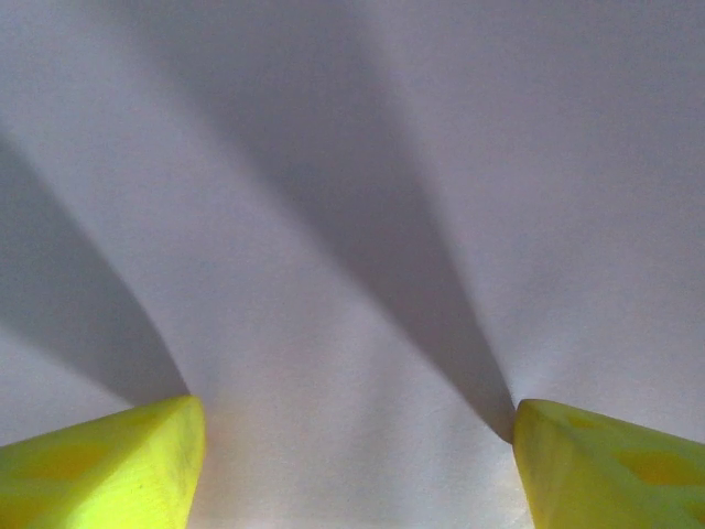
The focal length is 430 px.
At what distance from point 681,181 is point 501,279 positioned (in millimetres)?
42

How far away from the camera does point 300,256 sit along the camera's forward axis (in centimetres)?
9.2

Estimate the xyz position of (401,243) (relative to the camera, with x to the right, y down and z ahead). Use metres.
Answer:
(0.010, -0.004, 0.091)

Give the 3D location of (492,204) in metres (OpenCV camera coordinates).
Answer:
(0.029, -0.012, 0.090)

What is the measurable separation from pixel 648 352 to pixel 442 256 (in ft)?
0.16

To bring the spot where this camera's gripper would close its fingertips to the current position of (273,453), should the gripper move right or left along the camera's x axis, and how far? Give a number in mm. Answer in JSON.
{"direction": "left", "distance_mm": 19}

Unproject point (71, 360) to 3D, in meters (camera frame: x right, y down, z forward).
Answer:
(-0.063, 0.022, 0.095)

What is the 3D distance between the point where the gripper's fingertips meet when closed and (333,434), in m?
0.006

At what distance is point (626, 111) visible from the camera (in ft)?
0.29

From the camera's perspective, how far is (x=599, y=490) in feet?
0.20

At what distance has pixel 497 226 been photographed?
9.0 centimetres

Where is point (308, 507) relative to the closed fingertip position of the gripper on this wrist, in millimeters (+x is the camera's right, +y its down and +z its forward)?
(-11, 20, 1)

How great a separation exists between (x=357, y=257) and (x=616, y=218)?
5.5cm

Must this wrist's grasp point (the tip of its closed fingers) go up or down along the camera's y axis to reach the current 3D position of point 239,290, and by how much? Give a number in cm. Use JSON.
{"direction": "up", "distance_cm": 2.9}

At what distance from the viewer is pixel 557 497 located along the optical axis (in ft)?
0.24

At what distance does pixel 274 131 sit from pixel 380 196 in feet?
0.09

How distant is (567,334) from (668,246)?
0.03 metres

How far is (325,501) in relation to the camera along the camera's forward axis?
0.09 meters

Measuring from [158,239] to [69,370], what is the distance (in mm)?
36

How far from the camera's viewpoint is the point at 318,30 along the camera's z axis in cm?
8.9

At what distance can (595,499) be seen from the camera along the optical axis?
0.06m

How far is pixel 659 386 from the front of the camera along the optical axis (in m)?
0.09
